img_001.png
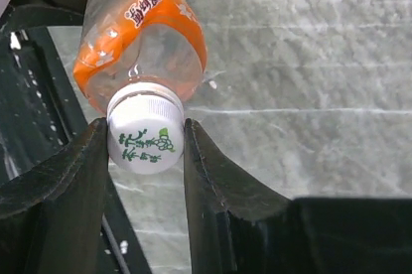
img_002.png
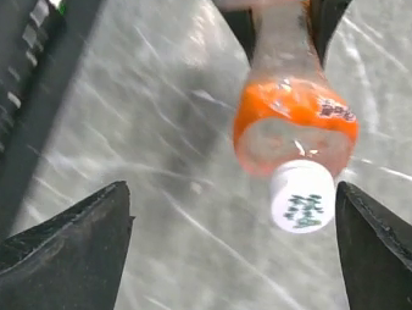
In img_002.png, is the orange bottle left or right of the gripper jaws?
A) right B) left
A
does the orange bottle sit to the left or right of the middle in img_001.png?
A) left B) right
A
